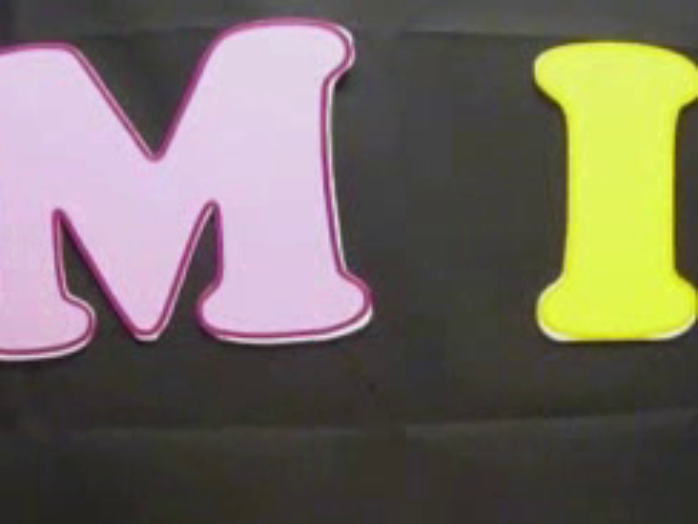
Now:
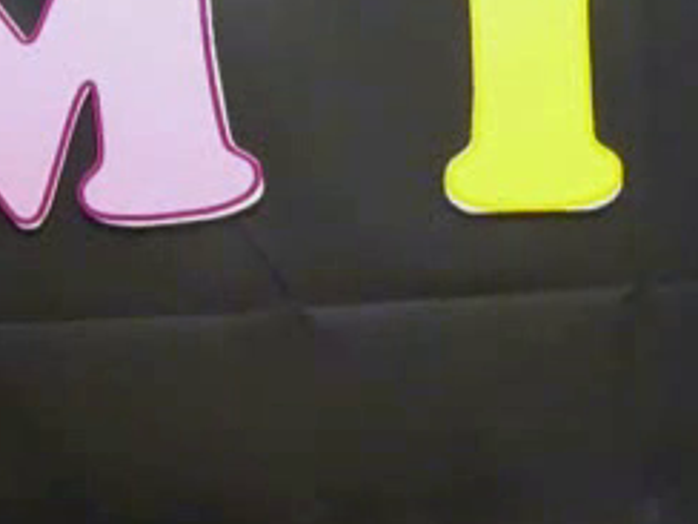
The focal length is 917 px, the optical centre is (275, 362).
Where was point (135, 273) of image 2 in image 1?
[239, 382]
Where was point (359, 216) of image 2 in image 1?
[454, 339]
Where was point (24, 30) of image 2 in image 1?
[151, 147]
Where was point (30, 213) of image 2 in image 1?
[148, 325]
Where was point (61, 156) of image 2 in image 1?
[182, 272]
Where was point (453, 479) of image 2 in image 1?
out of view
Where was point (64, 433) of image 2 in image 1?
out of view
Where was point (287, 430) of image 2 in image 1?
out of view
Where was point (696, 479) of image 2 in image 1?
out of view
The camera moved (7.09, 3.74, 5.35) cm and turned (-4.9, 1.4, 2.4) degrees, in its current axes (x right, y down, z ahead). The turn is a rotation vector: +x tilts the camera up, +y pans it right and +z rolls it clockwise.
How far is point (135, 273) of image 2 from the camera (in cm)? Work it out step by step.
Match in image 1: (239, 382)
Lens distortion: too large to triangulate
Estimated depth: about 74.3 cm
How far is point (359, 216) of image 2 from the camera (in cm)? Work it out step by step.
Match in image 1: (454, 339)
Lens distortion: too large to triangulate
Estimated depth: about 74.4 cm
